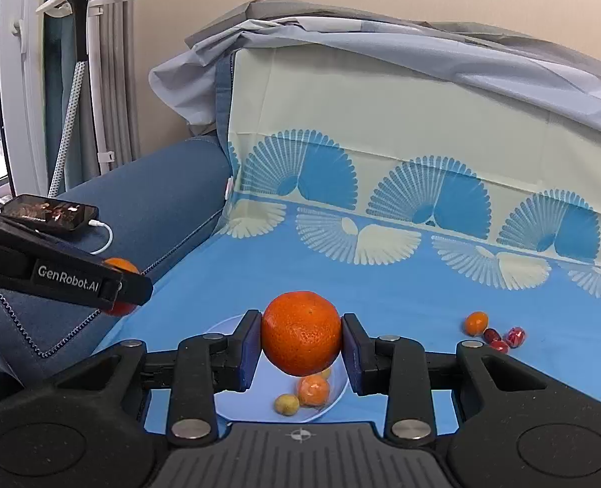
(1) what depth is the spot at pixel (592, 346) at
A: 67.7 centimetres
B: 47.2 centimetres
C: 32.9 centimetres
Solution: B
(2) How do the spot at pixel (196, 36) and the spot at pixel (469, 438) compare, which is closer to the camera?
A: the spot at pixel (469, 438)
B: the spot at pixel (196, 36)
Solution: A
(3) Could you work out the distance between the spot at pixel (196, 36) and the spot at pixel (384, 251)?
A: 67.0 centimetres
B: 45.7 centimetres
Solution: A
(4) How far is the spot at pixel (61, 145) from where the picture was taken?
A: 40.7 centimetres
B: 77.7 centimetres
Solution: B
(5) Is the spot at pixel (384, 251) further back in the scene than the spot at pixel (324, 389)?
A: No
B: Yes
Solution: B
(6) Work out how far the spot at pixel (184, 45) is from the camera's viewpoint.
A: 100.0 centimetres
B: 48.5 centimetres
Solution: A
